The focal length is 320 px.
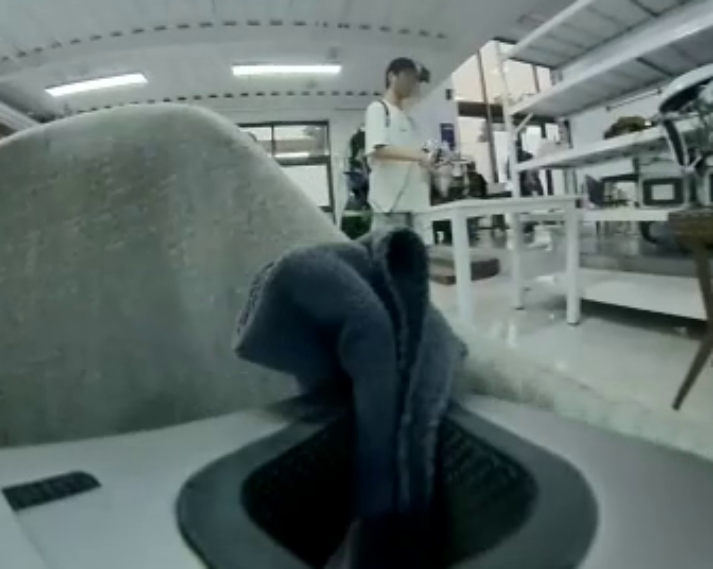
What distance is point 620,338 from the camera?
132.0cm

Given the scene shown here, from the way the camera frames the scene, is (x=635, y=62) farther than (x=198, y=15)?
No

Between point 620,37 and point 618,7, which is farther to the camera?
point 620,37

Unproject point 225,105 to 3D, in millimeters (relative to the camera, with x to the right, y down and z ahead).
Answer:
(-2077, -2671, 4294)

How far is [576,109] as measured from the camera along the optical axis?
1798 millimetres

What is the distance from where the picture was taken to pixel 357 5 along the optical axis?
2.412 m

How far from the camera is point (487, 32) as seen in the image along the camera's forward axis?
257.5 cm

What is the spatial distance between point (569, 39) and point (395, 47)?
2121 millimetres

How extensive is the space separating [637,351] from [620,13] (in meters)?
1.930

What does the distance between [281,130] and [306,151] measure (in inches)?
20.88

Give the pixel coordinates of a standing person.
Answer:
(395, 156)

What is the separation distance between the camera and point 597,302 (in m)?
1.860

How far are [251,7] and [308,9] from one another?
56.0cm

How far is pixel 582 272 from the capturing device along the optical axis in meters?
2.089

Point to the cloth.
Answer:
(368, 325)

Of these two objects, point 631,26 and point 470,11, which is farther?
point 470,11

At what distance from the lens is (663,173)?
1116 millimetres

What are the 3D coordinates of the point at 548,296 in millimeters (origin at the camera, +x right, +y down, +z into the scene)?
(1493, 130, 2252)

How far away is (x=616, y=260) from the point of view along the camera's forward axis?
6.247 feet
